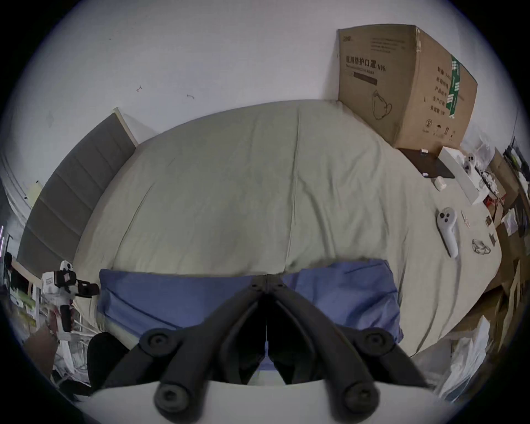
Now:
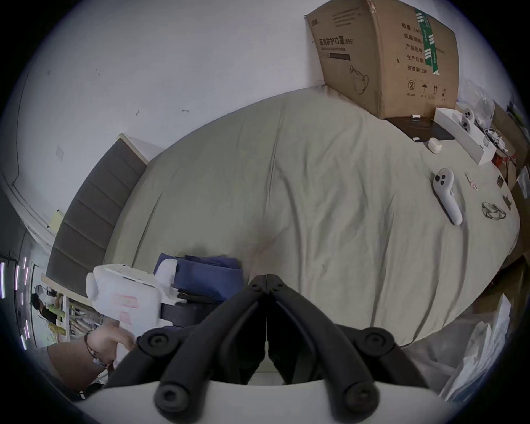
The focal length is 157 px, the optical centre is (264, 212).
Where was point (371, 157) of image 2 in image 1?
[389, 186]
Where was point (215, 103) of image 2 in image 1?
[224, 95]
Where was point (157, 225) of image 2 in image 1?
[146, 222]
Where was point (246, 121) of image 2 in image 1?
[258, 121]
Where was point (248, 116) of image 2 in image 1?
[259, 116]
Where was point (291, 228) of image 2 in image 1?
[320, 249]
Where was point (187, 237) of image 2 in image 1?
[187, 243]
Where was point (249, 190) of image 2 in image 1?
[269, 199]
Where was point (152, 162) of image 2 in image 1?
[142, 146]
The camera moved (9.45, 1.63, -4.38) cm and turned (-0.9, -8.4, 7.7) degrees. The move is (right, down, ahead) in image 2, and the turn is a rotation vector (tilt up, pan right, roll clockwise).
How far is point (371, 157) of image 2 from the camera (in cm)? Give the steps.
In image 1: (389, 186)
Lens distortion: too large to triangulate
Depth ≈ 31.4 cm
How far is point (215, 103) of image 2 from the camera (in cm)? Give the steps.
In image 1: (224, 95)
Lens distortion: too large to triangulate
Depth ≈ 83.0 cm
